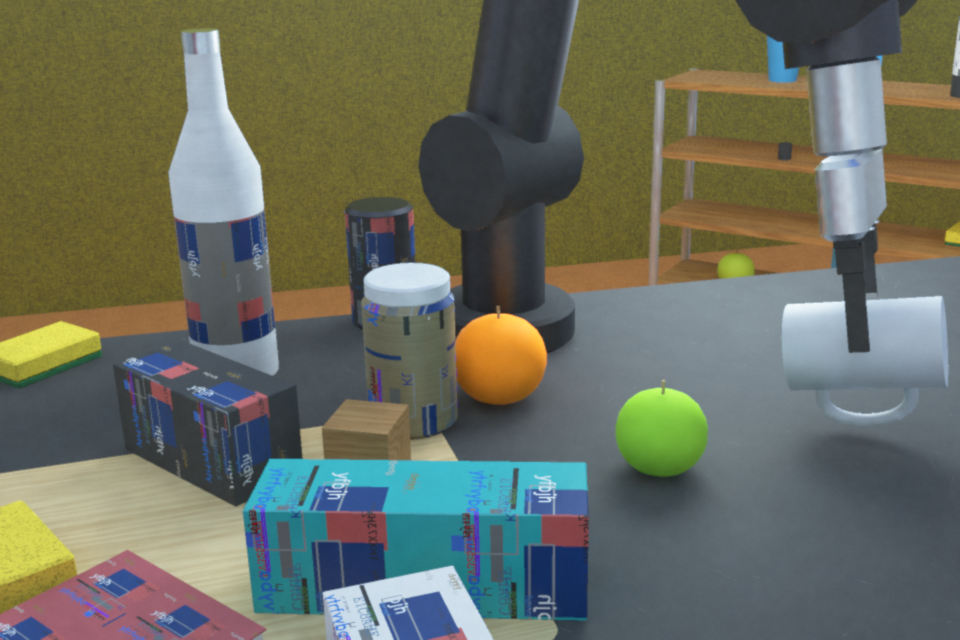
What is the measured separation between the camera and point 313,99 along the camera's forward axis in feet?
10.490

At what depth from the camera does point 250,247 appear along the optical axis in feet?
3.084

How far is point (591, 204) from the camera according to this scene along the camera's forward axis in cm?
350.0

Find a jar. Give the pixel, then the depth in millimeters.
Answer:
(411,344), 834 millimeters

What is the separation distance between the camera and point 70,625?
2.026 feet

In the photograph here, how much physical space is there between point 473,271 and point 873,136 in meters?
0.384

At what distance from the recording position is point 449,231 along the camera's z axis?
11.241 ft

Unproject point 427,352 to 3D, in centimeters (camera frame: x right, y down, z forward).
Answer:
(-4.0, 2.5, 83.9)

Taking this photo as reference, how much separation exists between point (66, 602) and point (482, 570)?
0.241 m

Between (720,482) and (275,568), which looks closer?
(275,568)

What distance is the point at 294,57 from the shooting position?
314.5 cm

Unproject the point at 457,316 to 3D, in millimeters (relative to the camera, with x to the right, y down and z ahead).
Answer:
(-21, -3, 1025)

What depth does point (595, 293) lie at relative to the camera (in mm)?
1180

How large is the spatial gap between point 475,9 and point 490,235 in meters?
2.358

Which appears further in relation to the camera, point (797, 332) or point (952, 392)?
point (952, 392)

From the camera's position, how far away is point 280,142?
3.219 m

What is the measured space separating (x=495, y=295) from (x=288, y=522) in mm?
429

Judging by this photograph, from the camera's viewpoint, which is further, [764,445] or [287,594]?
[764,445]
